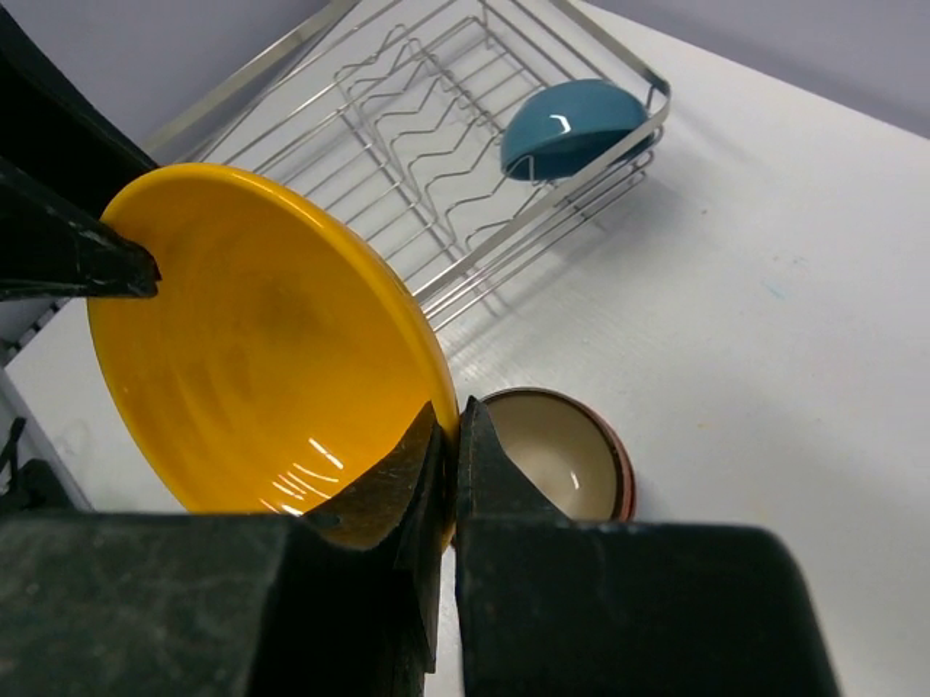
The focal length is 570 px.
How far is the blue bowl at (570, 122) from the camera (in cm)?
39.5
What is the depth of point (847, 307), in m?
0.421
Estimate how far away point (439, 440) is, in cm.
11.6
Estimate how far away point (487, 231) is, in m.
0.522
